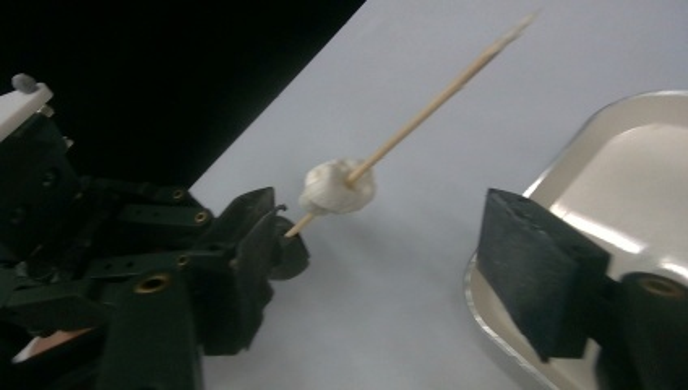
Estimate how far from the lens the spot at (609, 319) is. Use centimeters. 6.3 cm
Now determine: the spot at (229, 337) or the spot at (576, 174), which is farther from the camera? the spot at (576, 174)
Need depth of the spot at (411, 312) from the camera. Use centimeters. 20.5 cm
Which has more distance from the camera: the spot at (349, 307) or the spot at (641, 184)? the spot at (349, 307)
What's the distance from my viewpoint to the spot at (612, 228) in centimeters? 17.1 cm
